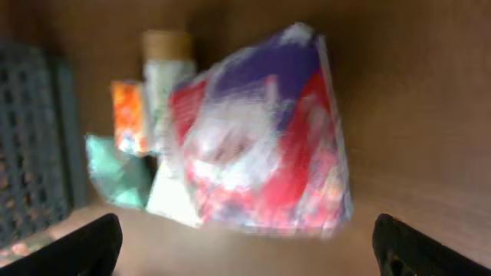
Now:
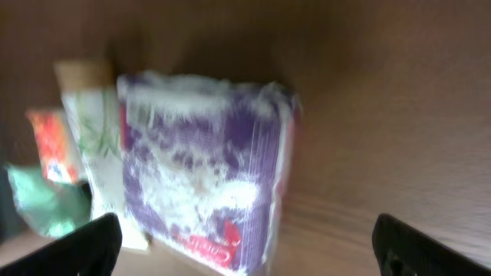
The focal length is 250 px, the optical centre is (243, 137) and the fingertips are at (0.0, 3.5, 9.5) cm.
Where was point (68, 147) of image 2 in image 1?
[143, 119]
